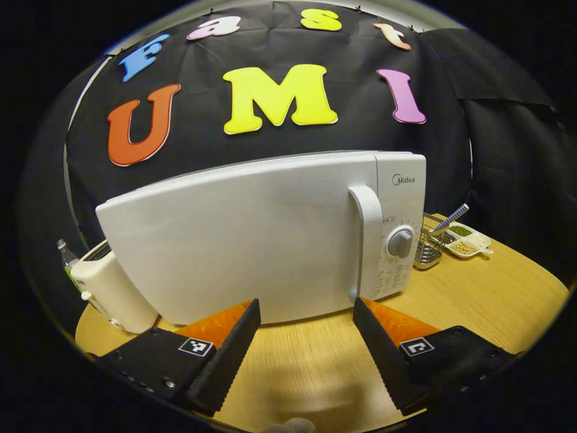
Question: In the actual world, the shut microwave oven at pixel (253, 240) is how far from the blue-and-white striped straw at pixel (453, 218) (metres)? Leave out the unit.
Answer: 0.34

Question: What distance is the blue-and-white striped straw at pixel (453, 218) from the camera at (metres)? Leave out the unit.
Answer: 0.25

Question: Is the grey dial at pixel (400, 243) out past 0.08 m from the camera?
Answer: yes

Question: Depth reading at the spot at pixel (439, 313) (metres)? Leave out the unit.
Answer: 0.18

Question: For the spot at pixel (360, 124) and the spot at pixel (464, 275), whose distance to the camera is larger?
Answer: spot at pixel (360, 124)

Question: What's the depth to the shut microwave oven at pixel (253, 240) (metres)? Leave out the unit.
Answer: 0.17

Question: Tell me how far into the scene the spot at pixel (211, 137) sits, measured from the camera. [metres] Leave out the unit.
Answer: 0.47

Question: please estimate depth for the spot at pixel (274, 215)
[metres] Leave out the unit.
Answer: 0.17

